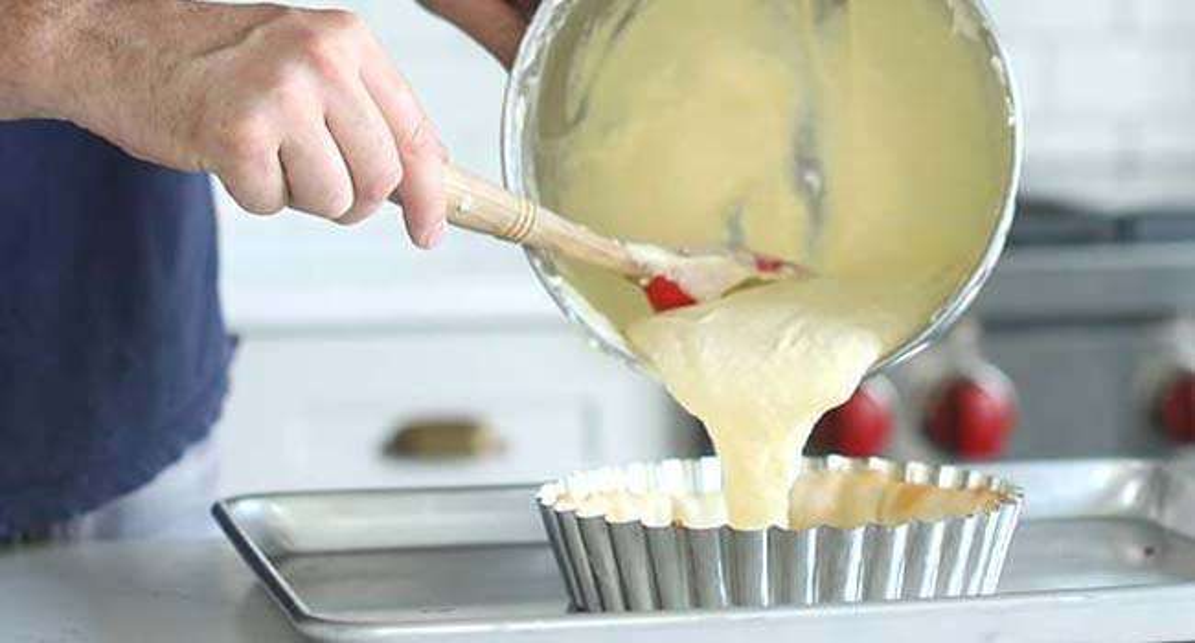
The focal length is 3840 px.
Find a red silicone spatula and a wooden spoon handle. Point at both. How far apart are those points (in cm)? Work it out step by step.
Red silicone spatula: pixel (603, 250), depth ≈ 180.2 cm
Wooden spoon handle: pixel (530, 225), depth ≈ 174.8 cm
Gap across the image ≈ 3.5 cm
Depth gap = 180.2 - 174.8 = 5.4 cm
Total distance = √(gap across the image² + depth gap²) = √(3.5² + 5.4²) = 6.4 cm
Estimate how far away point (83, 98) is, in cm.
165.9
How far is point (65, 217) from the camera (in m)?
2.104
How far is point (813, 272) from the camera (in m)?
1.910
